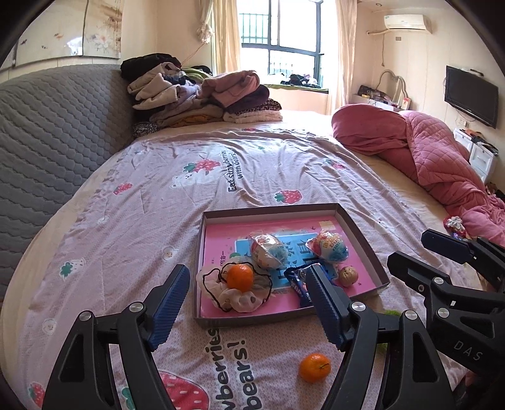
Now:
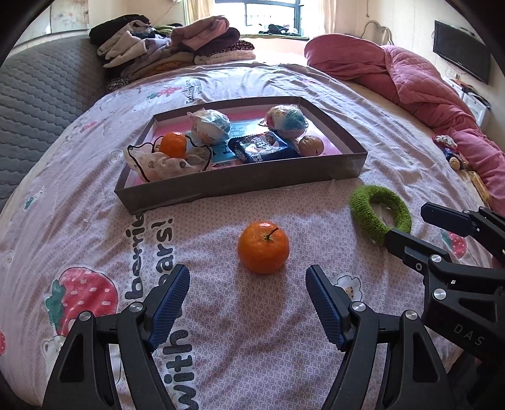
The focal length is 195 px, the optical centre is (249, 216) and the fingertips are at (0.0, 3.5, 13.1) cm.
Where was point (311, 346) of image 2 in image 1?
out of view
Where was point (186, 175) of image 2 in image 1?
[258, 315]
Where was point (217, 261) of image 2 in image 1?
[283, 375]
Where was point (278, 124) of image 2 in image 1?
[325, 255]
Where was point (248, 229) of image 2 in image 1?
[307, 359]
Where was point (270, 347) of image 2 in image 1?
out of view
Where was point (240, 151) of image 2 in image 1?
[297, 287]
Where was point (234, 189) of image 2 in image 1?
[291, 317]
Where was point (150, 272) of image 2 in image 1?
[236, 383]
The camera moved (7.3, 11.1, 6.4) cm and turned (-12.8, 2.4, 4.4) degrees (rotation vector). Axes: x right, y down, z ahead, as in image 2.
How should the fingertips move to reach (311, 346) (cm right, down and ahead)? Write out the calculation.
In image 1: out of view, so can't triangulate
Estimated depth ≈ 11.3 cm
Right of the camera ≈ 4.5 cm
Down from the camera ≈ 9.4 cm
From the fingertips = (right, down, depth) − fingertips = (4.5, 9.4, 11.3) − (0.0, 3.5, 13.1) = (4.5, 5.9, -1.8) cm
Would the fingertips close on that exact spot? no
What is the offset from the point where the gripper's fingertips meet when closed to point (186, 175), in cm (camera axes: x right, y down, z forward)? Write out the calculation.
In image 1: (258, 315)
Lens distortion: too large to triangulate
Estimated depth ≈ 17.9 cm
Right of the camera ≈ -6.1 cm
Down from the camera ≈ -3.9 cm
From the fingertips = (right, down, depth) − fingertips = (-6.1, -3.9, 17.9) − (0.0, 3.5, 13.1) = (-6.1, -7.4, 4.8) cm
Would the fingertips close on that exact spot? no
